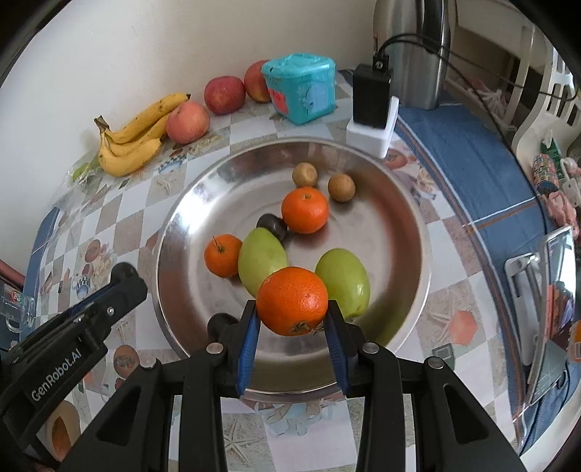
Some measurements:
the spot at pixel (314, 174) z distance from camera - 207 mm.
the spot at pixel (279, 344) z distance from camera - 162 mm.
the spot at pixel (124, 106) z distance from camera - 300 mm.
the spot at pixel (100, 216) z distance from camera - 285 mm.
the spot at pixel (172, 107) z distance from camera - 294 mm.
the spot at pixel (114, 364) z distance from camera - 174 mm.
